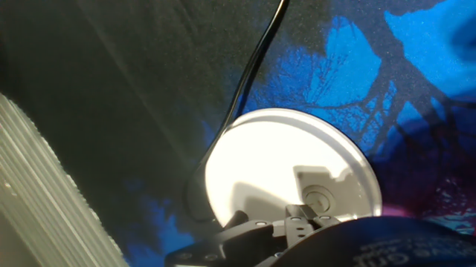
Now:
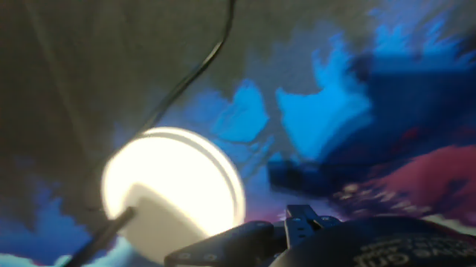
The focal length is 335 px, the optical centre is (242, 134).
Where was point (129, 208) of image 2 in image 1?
[237, 211]
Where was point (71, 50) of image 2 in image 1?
[140, 58]
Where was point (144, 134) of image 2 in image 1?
[232, 126]
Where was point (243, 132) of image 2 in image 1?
[350, 90]
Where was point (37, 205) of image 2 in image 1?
[155, 226]
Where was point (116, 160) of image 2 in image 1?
[210, 159]
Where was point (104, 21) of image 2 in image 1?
[161, 13]
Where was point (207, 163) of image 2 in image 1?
[312, 141]
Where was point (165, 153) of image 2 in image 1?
[259, 141]
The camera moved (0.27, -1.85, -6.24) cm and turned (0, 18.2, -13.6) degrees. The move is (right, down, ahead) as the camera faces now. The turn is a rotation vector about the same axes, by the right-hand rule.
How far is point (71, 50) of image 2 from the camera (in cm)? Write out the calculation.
Match in image 1: (140, 58)
Lens distortion: small
Corrected for the turn = (140, 58) rotated by (0, -18.2, 13.6) degrees = (34, 7)
Parallax in y = 7 - 50 = -43 px
Pixels from centre = 7 - 134 = -127 px
Depth = (focal length × move down - pixels from centre × move ahead) / parallax = (335 × (-1.85) - (-127) × (-6.24)) / (-43) = (-619.75 - 792.48) / (-43) = -1412.23 / (-43) = 32.8 cm
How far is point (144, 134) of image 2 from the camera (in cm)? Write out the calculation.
Match in image 1: (232, 126)
Lens distortion: small
Corrected for the turn = (232, 126) rotated by (0, -18.2, 13.6) degrees = (124, 110)
Parallax in y = 110 - 134 = -24 px
Pixels from centre = 110 - 134 = -24 px
Depth = (focal length × move down - pixels from centre × move ahead) / parallax = (335 × (-1.85) - (-24) × (-6.24)) / (-24) = (-619.75 - 149.76) / (-24) = -769.51 / (-24) = 32.1 cm
